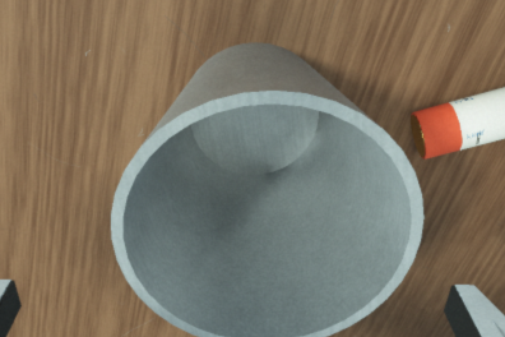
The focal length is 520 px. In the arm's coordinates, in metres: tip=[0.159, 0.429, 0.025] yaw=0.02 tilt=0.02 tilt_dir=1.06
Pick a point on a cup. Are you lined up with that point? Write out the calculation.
Cup: pixel (265, 206)
Going straight down, the gripper lands at: (231, 131)
Offset right in the image ≈ 0.013 m
Offset up in the image ≈ -0.021 m
Image right, in the arm's axes = (cos(yaw), sin(yaw)) = (cos(0.02), sin(0.02)) = (1.000, 0.020)
Image up, in the arm's axes = (-sin(yaw), cos(yaw)) = (-0.020, 1.000)
Move = offset right × image right + offset up × image up = 0.013 × (1.000, 0.020) + (-0.021) × (-0.020, 1.000) = (0.013, -0.021) m
Target = tip + move = (0.159, 0.429) + (0.013, -0.021) = (0.172, 0.408) m
Length of the move = √(0.013² + (-0.021)²) = 0.025 m
Lined up (within 0.02 m)? 0.025 ≥ 0.02, so no
